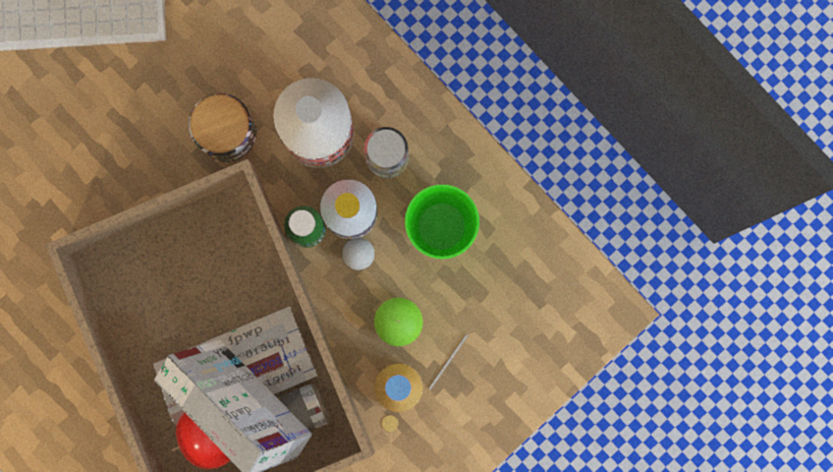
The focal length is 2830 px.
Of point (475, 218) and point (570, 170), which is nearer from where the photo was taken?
point (475, 218)

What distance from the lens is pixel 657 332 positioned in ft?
14.11

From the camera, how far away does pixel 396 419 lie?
350.1 centimetres

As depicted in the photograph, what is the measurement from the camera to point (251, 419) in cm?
332.2

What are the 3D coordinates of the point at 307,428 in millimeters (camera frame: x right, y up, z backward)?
(-133, -235, -3459)

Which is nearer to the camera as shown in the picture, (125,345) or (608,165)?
(125,345)

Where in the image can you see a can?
[386,151]

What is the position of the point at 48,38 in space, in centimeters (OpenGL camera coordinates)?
(-45.6, 24.4, -351.1)

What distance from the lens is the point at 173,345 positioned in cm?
350.6

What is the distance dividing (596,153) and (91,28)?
1058mm

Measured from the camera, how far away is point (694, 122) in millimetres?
3501

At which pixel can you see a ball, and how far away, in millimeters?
(358, 254), 3473 millimeters

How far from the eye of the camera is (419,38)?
14.183 ft

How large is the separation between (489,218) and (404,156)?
0.18m

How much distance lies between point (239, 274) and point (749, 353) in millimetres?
1080

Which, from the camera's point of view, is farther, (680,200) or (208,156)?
(680,200)

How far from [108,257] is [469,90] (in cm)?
96.3

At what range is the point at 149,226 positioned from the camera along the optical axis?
3.51 meters

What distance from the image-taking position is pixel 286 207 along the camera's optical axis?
11.537 feet
